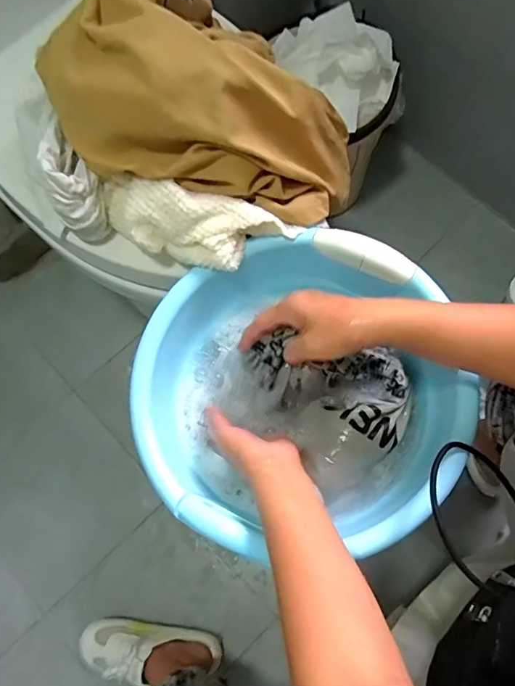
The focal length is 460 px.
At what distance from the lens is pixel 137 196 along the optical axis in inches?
19.79

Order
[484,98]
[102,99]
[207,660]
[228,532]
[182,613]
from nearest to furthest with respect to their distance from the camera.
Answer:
1. [228,532]
2. [102,99]
3. [207,660]
4. [182,613]
5. [484,98]

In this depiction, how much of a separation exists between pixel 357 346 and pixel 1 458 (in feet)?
2.855

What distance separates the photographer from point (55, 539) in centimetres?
91.3

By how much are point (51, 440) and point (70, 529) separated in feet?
0.607

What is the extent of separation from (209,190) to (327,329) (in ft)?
0.666

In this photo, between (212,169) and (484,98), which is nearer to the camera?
(212,169)

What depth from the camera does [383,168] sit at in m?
1.067

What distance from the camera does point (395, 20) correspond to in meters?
0.992

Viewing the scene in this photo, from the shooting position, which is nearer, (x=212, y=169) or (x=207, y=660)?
(x=212, y=169)

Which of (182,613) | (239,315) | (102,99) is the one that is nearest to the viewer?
(102,99)

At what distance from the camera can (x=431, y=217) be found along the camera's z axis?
41.81 inches

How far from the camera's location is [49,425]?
38.66 inches

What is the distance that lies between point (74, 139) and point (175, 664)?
734 mm

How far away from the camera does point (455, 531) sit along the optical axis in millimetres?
826

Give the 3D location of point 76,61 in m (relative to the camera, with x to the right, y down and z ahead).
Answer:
(-0.159, -0.249, 0.471)

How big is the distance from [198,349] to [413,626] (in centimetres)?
44.5

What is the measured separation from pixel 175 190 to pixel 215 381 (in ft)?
0.672

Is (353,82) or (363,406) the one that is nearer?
(363,406)

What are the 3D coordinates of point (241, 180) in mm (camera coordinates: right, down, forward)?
(-13, -157, 487)

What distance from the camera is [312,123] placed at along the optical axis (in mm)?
493

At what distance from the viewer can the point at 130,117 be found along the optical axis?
18.51 inches

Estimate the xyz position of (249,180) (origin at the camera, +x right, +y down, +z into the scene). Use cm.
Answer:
(-0.5, -15.7, 48.7)
